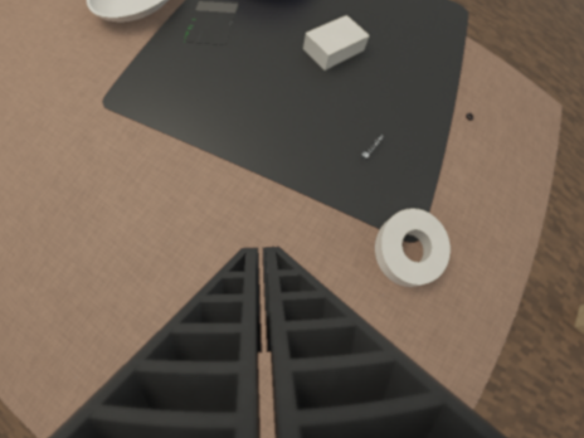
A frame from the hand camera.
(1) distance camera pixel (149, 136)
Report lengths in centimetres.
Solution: About 36 cm.
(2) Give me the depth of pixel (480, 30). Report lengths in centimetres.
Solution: About 175 cm.
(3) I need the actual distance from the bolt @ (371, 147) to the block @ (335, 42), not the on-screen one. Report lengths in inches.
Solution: About 5 in.
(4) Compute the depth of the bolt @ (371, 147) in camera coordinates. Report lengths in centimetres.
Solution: About 37 cm.
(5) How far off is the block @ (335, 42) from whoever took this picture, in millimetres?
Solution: About 381 mm.
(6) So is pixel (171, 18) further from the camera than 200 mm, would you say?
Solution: Yep.
